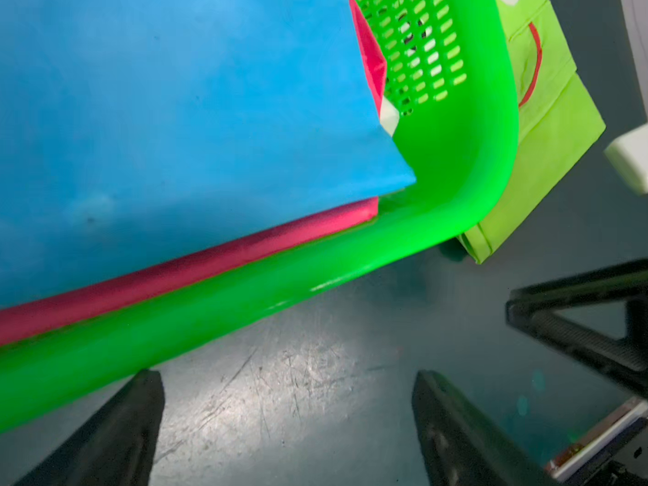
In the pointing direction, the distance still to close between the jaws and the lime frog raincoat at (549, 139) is 9.5 inches.
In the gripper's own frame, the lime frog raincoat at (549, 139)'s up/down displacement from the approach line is 0.7 inches up.
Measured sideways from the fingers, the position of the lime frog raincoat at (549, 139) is 10.0 inches to the right.
